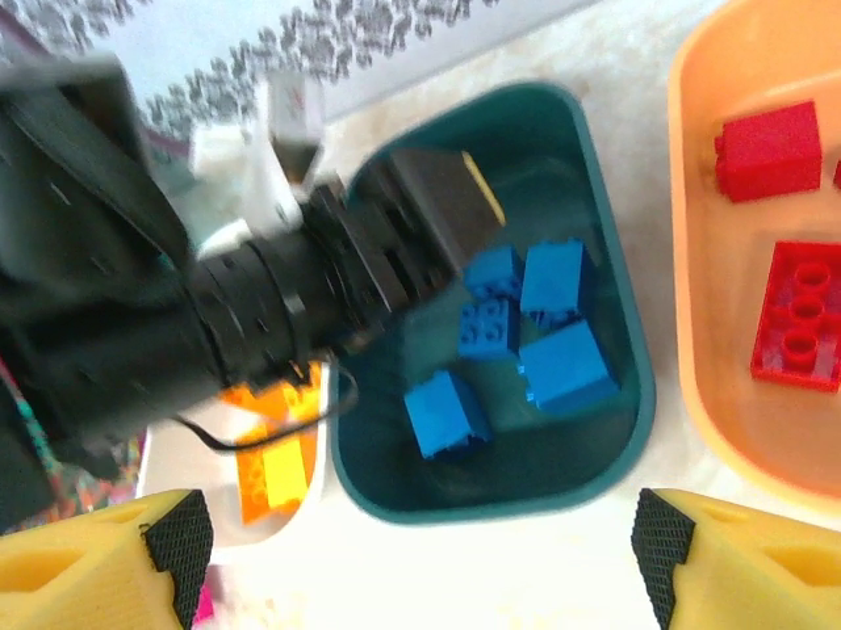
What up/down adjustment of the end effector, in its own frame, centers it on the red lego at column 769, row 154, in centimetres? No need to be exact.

up 4 centimetres

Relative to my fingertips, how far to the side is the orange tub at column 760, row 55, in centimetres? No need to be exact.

right 18 centimetres

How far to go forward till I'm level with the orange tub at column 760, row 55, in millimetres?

235 millimetres

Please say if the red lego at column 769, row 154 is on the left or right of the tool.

right

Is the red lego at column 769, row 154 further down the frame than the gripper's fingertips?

no

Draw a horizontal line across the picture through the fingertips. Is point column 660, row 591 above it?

no

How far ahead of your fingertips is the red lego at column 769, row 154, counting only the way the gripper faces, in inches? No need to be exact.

7 inches

